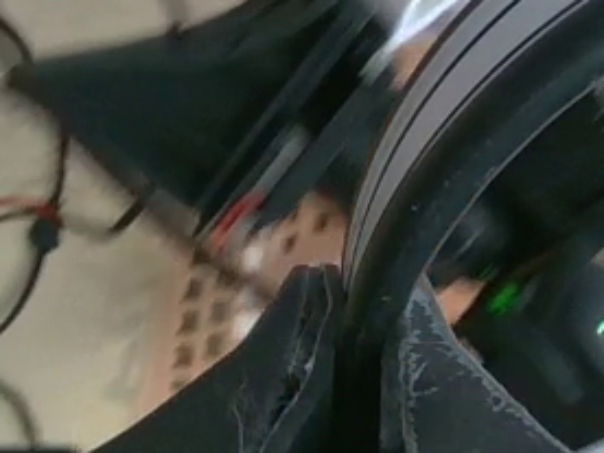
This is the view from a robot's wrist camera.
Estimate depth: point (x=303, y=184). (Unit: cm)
About 33.6 cm

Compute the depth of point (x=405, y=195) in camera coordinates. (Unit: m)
About 0.106 m

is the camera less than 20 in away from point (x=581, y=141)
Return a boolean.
True

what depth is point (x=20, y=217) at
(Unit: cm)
About 52.0 cm

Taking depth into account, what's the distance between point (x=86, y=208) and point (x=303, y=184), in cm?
About 25.9 cm

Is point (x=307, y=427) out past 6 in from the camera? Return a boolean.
False

